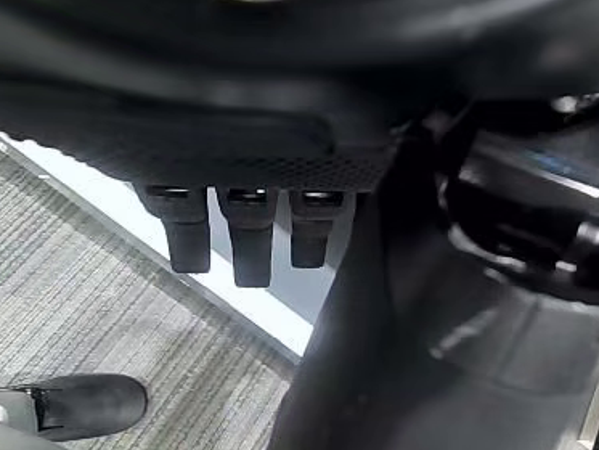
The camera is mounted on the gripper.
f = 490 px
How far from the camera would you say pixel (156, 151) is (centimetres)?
approximately 7.2 cm

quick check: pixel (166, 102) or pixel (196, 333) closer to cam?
pixel (166, 102)

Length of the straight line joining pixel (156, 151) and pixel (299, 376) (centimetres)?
approximately 4.0 cm

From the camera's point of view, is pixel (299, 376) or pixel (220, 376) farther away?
pixel (220, 376)

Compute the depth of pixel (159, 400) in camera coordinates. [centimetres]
approximately 56.8 cm

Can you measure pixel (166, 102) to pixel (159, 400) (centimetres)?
approximately 57.8 cm

